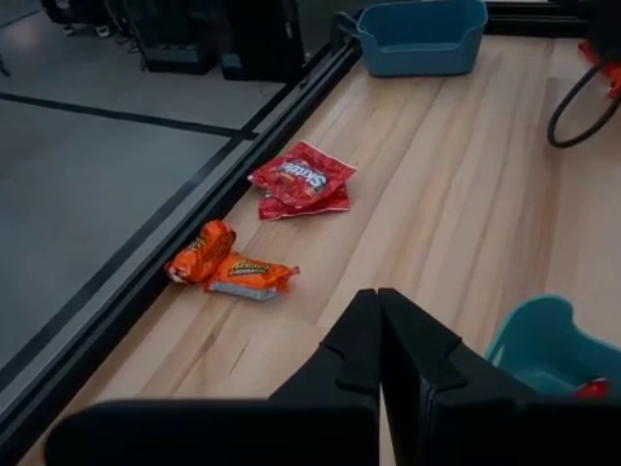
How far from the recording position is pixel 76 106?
2.707 meters

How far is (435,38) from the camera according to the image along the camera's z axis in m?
0.565

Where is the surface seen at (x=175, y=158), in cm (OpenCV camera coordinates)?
(-66.1, -36.6, 209.9)

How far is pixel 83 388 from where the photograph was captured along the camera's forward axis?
29.2 centimetres

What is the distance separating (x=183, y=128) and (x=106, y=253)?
88.4 centimetres

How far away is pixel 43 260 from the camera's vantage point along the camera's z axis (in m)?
1.716

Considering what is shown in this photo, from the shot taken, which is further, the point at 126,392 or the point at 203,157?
the point at 203,157

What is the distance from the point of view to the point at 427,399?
6.1 centimetres

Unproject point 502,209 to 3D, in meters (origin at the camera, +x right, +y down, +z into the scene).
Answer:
(0.163, -0.020, 0.345)

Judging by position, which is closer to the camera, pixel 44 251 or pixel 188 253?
pixel 188 253

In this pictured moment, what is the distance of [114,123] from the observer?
96.86 inches

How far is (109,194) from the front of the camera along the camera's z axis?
1972mm

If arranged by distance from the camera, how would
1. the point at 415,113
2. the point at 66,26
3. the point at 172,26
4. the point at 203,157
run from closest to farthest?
the point at 415,113 < the point at 203,157 < the point at 172,26 < the point at 66,26

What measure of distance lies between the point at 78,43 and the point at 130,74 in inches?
40.94

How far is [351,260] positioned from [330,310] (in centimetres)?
4.9

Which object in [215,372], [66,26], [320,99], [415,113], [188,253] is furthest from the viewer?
[66,26]

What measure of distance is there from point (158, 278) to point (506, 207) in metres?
0.292

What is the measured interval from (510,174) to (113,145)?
7.558 feet

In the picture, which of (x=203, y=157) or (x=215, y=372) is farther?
(x=203, y=157)

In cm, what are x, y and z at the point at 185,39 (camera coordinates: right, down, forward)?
(-78.4, -122.1, 268.5)

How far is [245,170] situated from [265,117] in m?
1.918

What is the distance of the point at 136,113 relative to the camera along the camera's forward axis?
2.512 meters

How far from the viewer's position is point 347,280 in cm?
32.1
